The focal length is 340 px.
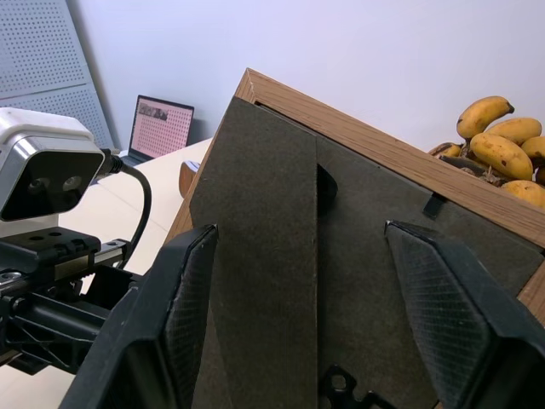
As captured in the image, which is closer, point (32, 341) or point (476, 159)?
point (32, 341)

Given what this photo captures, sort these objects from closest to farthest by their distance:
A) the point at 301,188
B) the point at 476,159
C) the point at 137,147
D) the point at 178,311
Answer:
the point at 178,311 < the point at 301,188 < the point at 476,159 < the point at 137,147

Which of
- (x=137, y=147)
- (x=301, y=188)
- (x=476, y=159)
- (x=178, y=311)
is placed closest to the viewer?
(x=178, y=311)

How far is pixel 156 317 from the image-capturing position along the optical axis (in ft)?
0.200

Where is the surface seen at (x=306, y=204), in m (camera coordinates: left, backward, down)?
(-0.012, -0.107, 0.000)

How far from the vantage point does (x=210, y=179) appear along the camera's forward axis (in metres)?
0.115

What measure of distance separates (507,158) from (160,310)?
1.382ft

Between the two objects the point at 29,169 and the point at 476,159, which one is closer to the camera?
the point at 29,169

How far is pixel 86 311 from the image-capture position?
12.9 centimetres

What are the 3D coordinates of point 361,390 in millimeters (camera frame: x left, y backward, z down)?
(-30, -108, 60)

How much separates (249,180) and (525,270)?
8.8cm

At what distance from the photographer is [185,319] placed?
0.224ft

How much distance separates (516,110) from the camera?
47.5 cm

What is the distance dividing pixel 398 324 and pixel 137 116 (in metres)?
1.018

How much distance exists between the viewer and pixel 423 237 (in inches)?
3.28

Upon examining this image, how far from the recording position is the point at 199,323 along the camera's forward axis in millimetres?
78

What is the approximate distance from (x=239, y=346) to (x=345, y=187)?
0.062 m

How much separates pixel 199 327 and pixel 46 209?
0.105m

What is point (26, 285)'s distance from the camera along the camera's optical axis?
0.127m

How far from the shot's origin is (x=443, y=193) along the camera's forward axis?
0.105m

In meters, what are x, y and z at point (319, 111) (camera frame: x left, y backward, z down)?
(-0.018, -0.119, -0.033)

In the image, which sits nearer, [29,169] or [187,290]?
[187,290]
